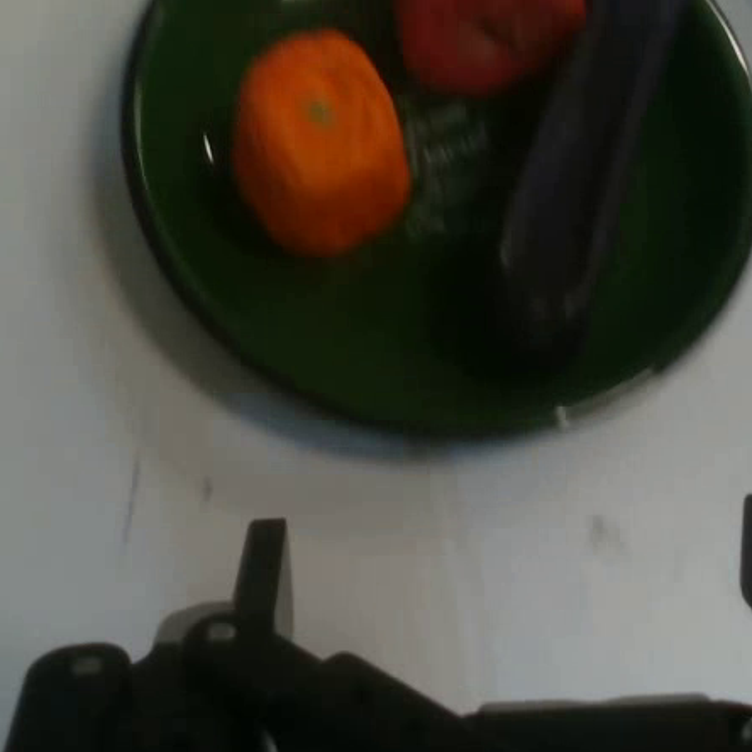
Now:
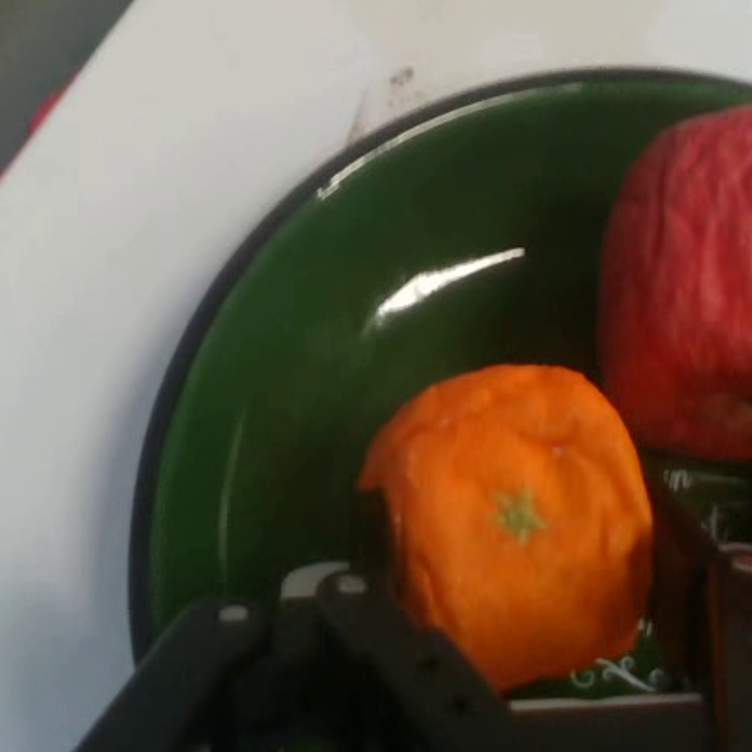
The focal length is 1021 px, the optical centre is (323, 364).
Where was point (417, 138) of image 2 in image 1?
out of view
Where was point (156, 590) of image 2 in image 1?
[140, 185]
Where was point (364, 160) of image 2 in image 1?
out of view
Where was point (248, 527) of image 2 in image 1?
[188, 164]
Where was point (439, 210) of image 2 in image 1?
out of view
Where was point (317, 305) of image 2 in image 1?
[211, 21]
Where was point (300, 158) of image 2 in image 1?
out of view
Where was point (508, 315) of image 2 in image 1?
[338, 22]
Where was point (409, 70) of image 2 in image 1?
out of view
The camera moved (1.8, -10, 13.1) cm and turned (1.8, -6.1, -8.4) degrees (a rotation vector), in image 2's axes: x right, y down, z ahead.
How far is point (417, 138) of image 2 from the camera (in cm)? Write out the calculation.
In image 1: out of view, so can't triangulate
Estimated depth ≈ 24.0 cm
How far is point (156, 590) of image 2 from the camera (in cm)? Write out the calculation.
In image 1: (140, 185)
Lens distortion: small
Corrected for the turn = (140, 185) rotated by (-1.8, 6.1, 8.4) degrees = (276, 203)
Disparity in y = 203 - 590 = -387 px
Pixels from centre = 203 - 364 = -161 px
Depth = (focal length · move down - pixels from centre · move ahead) / disparity = (1021 · (-10) - (-161) · 13.1) / (-387) = (-10210 - (-2109.1)) / (-387) = -8100.9 / (-387) = 20.9 cm
